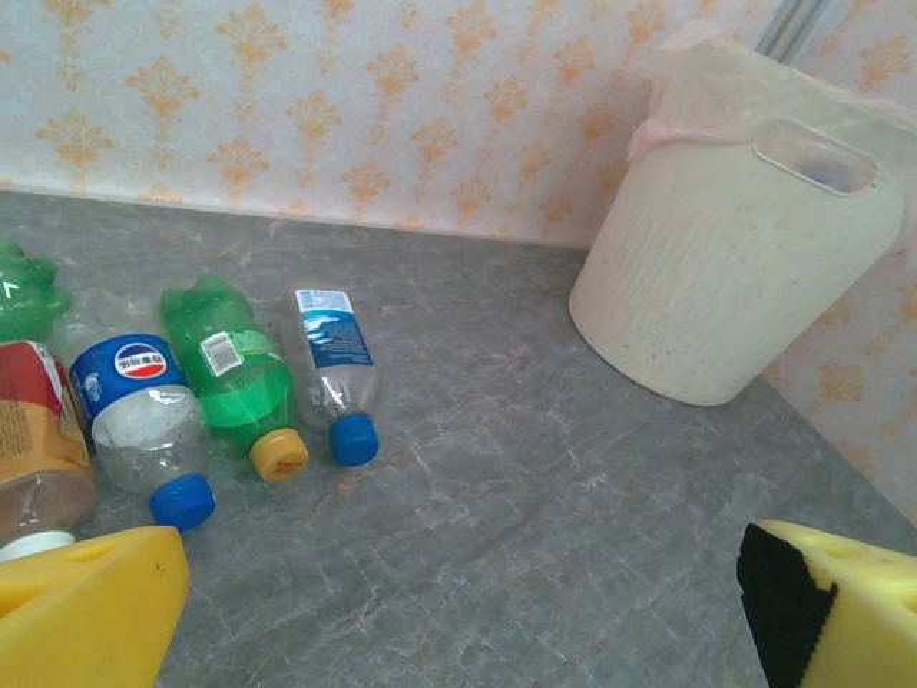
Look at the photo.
The move from the blue cap at pixel (182, 502) to the yellow cap at pixel (278, 455) in camera left/right, up/down and forward/back is 41mm right, 19mm up and 30mm forward.
Compared with the blue-capped bottle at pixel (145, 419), the jaws are further to the right in the image.
